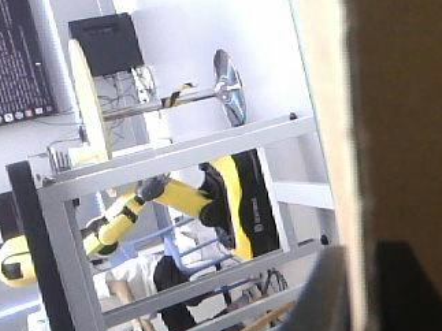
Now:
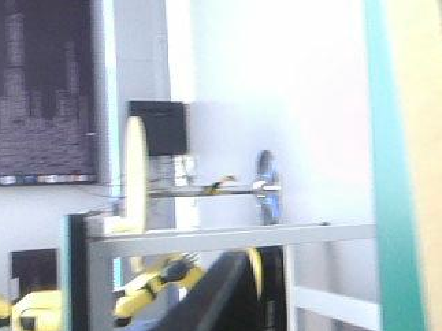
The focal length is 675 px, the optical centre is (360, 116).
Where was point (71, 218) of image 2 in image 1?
[12, 169]
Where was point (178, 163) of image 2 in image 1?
[136, 77]
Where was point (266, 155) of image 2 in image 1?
[220, 54]
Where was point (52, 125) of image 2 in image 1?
out of view
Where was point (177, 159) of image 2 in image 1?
[134, 73]
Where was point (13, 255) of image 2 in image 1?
out of view
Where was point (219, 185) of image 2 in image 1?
[179, 94]
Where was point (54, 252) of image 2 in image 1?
hidden
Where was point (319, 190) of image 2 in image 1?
[281, 85]
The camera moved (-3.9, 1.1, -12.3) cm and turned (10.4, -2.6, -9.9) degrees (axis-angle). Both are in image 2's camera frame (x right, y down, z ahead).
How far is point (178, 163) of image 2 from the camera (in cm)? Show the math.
Same point in image 1: (136, 77)
Lens distortion: small
Corrected for the turn = (136, 77) rotated by (-10.4, 2.6, 9.9) degrees = (169, 164)
Disparity in x = 169 - 178 = -9 px, too small to triangulate
Estimated depth ≈ 534.1 cm
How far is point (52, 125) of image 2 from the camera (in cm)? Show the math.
Same point in image 1: out of view, so can't triangulate
Estimated depth ≈ 539.9 cm
